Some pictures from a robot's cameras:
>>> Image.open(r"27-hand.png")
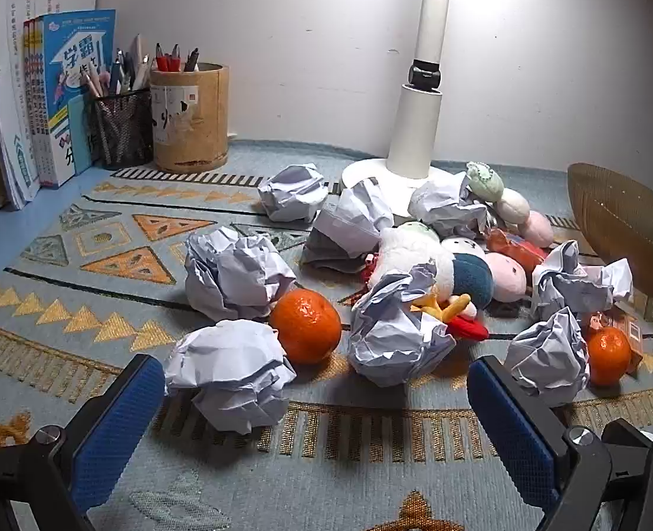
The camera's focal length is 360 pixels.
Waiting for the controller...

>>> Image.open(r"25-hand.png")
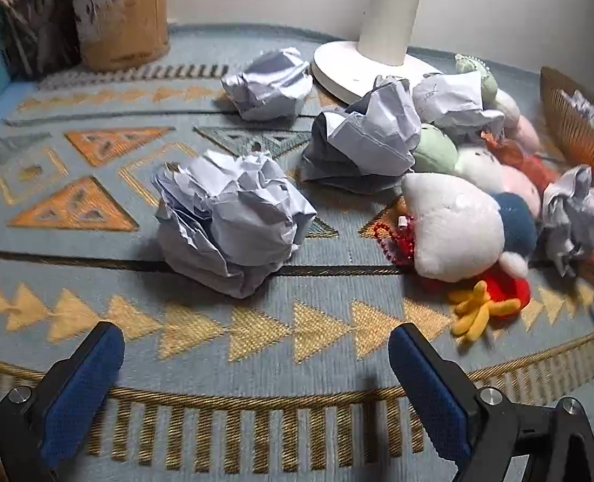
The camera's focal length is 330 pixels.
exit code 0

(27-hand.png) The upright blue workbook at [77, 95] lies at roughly 32.9 centimeters from the camera.
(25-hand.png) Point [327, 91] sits 25.8 centimeters from the camera.
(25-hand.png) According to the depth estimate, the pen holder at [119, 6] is 19.8 centimeters from the camera.
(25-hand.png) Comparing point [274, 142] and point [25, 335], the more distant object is point [274, 142].
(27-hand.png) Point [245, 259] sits 19.2 centimeters from the camera.
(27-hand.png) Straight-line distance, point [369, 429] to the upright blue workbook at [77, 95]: 46.1 centimeters.
